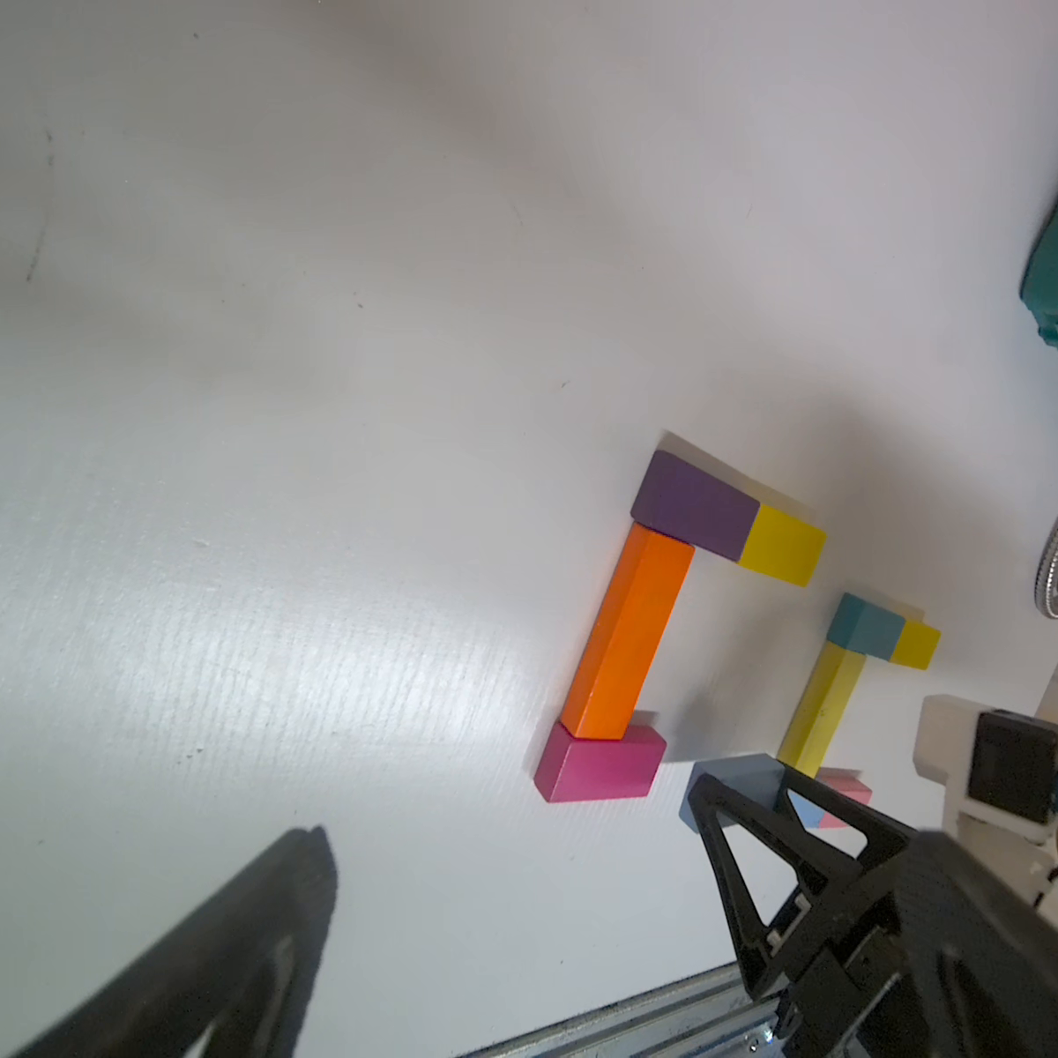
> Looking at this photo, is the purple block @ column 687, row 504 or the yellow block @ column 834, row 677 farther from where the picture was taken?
Ranking the purple block @ column 687, row 504 and the yellow block @ column 834, row 677 by depth, the farther comes out as the yellow block.
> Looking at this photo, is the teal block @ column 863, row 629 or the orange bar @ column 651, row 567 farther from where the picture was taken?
Ranking the teal block @ column 863, row 629 and the orange bar @ column 651, row 567 by depth, the farther comes out as the teal block.
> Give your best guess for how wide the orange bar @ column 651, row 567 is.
For the orange bar @ column 651, row 567, the width is 1.2 inches.
